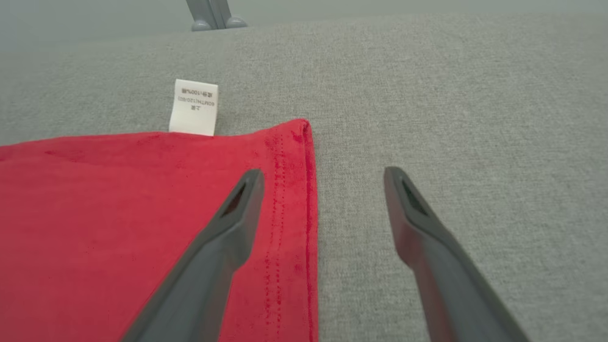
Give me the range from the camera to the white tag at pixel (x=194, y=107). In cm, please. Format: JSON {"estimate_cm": 18.3}
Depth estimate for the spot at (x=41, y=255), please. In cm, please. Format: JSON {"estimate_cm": 15.1}
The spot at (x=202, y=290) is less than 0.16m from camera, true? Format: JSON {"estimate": true}
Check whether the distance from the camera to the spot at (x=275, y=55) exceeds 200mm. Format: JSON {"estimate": true}
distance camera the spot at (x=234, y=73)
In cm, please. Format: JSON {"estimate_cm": 23.3}
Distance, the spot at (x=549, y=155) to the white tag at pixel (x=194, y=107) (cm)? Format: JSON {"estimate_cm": 21.0}
